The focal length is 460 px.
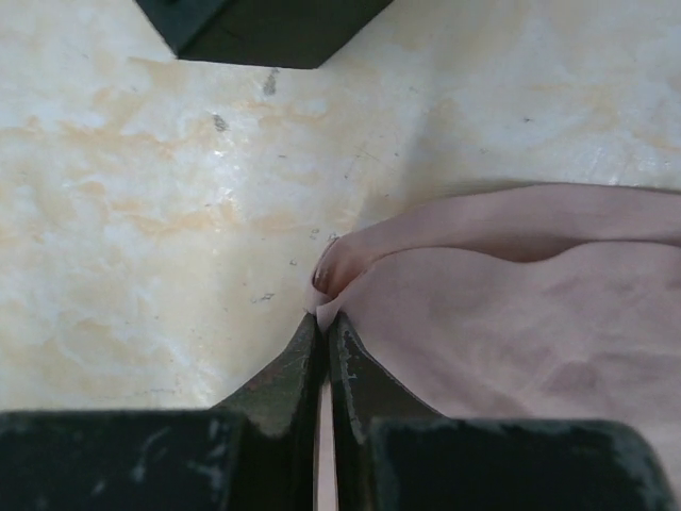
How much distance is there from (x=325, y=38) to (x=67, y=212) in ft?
0.47

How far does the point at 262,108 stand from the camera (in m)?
0.16

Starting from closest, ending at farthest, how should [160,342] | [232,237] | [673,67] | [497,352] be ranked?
[673,67]
[497,352]
[232,237]
[160,342]

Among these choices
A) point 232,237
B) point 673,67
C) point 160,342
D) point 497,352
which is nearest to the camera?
point 673,67

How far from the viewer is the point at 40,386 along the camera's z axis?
248 millimetres

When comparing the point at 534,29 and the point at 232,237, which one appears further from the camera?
the point at 232,237

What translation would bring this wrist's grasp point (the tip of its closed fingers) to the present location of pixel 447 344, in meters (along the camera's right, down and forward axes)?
(0.040, 0.009, 0.008)

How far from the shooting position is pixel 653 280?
0.441ft

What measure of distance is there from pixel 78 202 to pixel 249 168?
0.279ft

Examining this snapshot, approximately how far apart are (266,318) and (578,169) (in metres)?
0.12

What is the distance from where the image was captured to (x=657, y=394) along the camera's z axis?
14.4cm

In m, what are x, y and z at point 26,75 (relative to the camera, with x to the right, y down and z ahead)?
(-0.126, -0.072, 0.183)

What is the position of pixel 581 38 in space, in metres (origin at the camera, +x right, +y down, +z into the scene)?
(0.066, -0.060, 0.126)

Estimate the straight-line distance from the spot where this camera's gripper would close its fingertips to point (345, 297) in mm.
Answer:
10

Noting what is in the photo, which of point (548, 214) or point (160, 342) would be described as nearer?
point (548, 214)

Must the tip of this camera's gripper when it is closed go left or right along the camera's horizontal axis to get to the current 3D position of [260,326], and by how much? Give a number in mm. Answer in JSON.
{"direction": "left", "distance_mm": 29}

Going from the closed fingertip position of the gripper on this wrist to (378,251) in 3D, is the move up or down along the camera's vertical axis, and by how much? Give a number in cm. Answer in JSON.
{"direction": "up", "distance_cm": 2.3}

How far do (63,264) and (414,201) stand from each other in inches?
6.49

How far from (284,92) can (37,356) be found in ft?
0.64

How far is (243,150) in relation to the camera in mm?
166

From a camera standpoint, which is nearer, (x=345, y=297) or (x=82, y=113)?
(x=345, y=297)

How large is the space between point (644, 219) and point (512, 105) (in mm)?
51

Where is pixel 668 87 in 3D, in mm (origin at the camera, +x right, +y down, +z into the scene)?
(89, -46, 124)

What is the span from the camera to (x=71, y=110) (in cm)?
18.2

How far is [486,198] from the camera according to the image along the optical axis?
14.3 cm

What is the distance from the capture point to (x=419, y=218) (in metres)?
0.15

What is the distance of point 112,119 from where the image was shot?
0.584 feet
